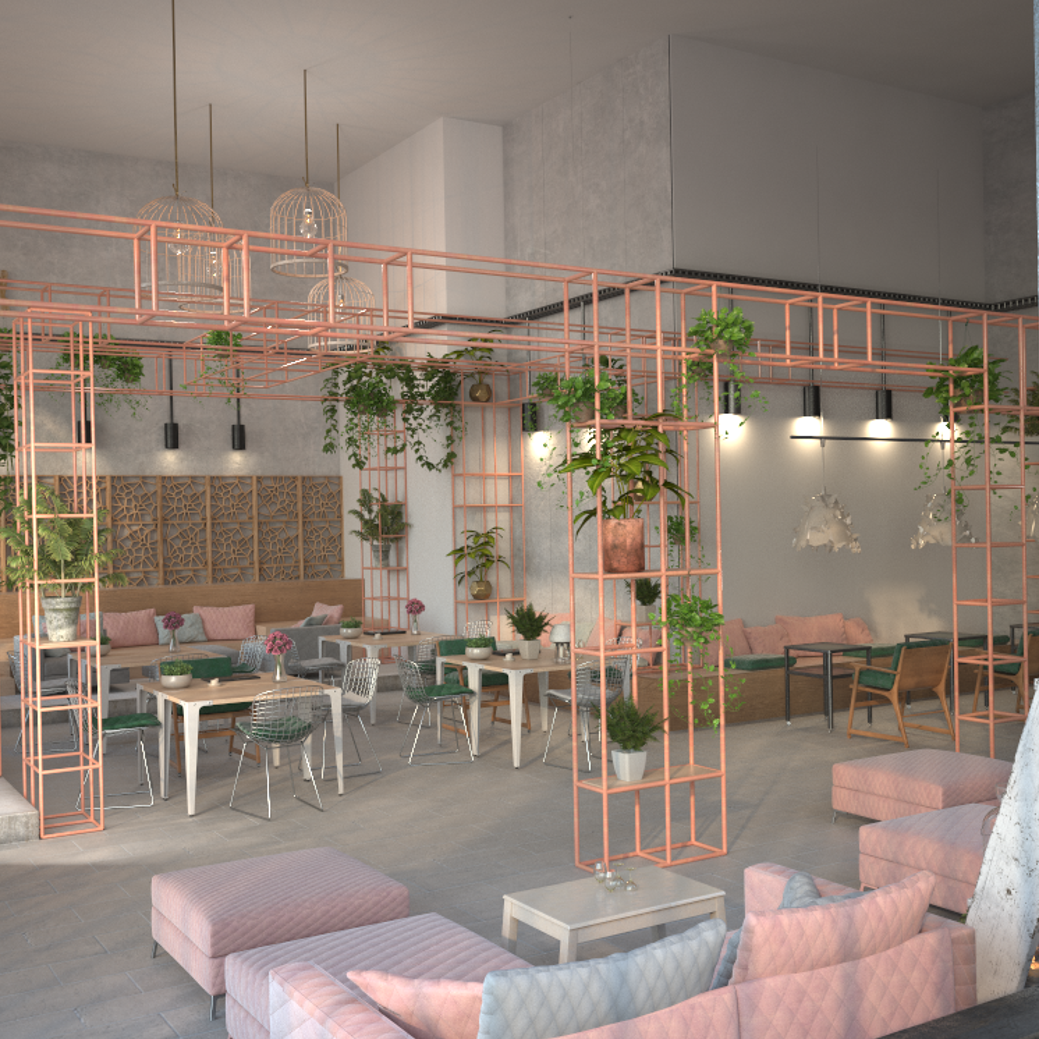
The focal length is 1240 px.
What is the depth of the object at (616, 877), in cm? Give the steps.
Opposite edges: (593, 875), (637, 883)
True span ~ 19.8 cm
Span in pixels = sqrt((637 - 593)**2 + (883 - 875)**2) = 45 px
Depth = focal length * true span / span in pixels = 1240 * 19.8 / 45 = 545.6 cm
